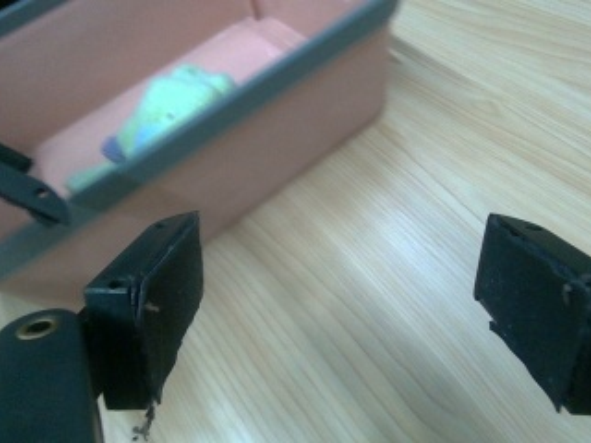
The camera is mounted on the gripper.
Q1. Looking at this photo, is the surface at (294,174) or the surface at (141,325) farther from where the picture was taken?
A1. The surface at (294,174).

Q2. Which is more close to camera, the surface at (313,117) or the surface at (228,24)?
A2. That's the surface at (313,117).

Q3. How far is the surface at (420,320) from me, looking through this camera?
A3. The camera is 20 centimetres from the surface at (420,320).

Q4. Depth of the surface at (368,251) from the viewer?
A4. The surface at (368,251) sits about 22 centimetres away.

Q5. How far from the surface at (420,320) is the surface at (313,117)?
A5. About 12 centimetres.

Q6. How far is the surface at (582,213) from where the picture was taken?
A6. Approximately 21 centimetres.

